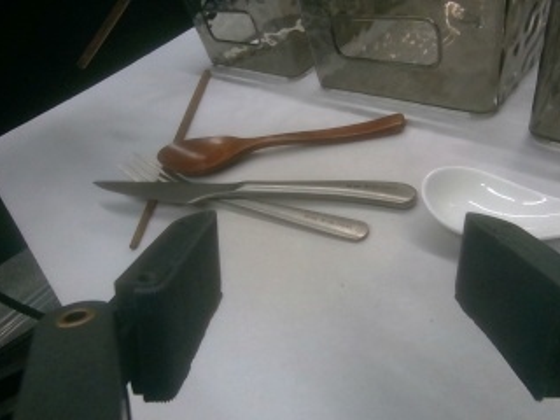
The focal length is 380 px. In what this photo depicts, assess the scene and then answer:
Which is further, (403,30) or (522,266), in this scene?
(403,30)

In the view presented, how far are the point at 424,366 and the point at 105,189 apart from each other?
0.24 metres

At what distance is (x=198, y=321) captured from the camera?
0.277 feet

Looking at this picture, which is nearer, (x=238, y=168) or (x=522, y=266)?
(x=522, y=266)

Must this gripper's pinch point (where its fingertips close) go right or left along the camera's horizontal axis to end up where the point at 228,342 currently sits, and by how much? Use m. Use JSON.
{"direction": "left", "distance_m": 0.040}

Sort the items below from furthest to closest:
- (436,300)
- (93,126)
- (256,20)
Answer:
(93,126) → (256,20) → (436,300)

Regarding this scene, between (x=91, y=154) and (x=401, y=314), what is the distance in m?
0.33

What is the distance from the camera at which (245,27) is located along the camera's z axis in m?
0.35

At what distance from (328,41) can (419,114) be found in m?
0.09

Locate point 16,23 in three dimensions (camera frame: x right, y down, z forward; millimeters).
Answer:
(-594, -422, 895)

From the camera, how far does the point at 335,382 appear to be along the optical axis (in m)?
0.15

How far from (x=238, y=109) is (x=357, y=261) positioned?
21.0 centimetres

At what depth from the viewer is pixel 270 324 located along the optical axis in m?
0.18

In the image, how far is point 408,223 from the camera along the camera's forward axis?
19.7 centimetres

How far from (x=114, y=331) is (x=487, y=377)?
13.4cm

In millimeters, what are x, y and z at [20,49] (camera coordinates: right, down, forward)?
(-605, -375, 924)

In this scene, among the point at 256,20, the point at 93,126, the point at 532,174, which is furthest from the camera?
the point at 93,126

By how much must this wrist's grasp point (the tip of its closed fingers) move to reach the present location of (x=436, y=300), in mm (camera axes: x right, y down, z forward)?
(53, 33, 52)

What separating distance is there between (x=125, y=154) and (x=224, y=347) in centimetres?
23.4

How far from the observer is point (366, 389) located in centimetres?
14.7

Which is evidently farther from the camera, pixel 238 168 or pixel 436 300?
pixel 238 168

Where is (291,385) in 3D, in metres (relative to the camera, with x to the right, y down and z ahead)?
(0.005, 0.073, 0.158)

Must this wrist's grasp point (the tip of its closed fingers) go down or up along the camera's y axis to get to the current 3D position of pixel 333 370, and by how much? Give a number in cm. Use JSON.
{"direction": "down", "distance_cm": 6.0}

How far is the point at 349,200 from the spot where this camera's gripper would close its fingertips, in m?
0.11

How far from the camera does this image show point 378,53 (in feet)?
0.85

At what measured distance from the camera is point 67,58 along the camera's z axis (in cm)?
96.9

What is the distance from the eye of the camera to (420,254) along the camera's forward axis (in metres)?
0.18
